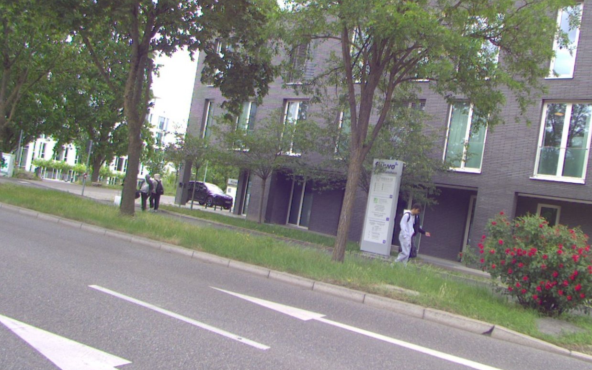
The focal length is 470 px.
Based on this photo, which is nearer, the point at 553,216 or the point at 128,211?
the point at 128,211

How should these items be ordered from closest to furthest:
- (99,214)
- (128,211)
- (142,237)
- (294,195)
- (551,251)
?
(551,251) → (142,237) → (99,214) → (128,211) → (294,195)

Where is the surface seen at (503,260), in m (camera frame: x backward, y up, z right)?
(-7.72, -1.23, 3.52)

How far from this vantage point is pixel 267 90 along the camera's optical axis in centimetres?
1367

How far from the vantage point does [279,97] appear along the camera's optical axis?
79.9 ft

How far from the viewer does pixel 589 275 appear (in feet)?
22.6

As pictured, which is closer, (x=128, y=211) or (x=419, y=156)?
(x=128, y=211)

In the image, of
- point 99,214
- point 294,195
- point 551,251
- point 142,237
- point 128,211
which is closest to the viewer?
point 551,251

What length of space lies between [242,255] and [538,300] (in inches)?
214

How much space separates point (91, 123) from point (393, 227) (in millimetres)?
30809

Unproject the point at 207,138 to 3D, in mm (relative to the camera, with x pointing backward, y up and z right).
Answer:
(-23260, 2126, -4211)

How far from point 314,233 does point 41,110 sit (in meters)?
24.5

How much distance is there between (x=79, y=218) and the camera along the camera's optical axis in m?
12.7

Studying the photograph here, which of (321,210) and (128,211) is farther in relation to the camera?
(321,210)

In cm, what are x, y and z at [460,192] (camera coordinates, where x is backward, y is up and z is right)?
(-1895, -29, 677)

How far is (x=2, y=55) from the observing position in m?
19.9

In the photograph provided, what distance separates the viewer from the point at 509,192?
16.3 meters

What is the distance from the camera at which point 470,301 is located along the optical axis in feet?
23.9

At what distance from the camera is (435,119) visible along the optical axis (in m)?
18.6

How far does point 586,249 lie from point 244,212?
2187cm

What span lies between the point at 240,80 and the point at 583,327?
32.0 ft

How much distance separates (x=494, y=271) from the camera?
7.46m

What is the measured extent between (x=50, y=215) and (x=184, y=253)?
5.33 meters
